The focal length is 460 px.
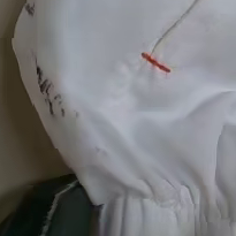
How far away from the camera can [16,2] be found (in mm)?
91

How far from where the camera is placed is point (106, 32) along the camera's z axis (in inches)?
3.60

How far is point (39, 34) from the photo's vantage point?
86mm

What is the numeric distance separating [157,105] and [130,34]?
0.016 meters

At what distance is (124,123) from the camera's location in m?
0.093

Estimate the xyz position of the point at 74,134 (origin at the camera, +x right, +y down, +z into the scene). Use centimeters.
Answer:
(-0.8, 0.3, 8.7)

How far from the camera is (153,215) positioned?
0.093 meters

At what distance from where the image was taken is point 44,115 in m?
0.089

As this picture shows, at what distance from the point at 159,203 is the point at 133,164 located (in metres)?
0.011

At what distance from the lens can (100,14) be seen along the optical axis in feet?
0.295

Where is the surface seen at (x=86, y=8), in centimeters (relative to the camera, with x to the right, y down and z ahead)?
(-0.5, -2.0, 8.8)

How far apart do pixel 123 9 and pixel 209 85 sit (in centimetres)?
2.8

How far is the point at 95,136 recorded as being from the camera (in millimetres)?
88

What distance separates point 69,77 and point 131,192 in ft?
0.083

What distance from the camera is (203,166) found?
0.099 meters

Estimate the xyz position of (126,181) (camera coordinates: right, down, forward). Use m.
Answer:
(0.002, 0.012, 0.089)
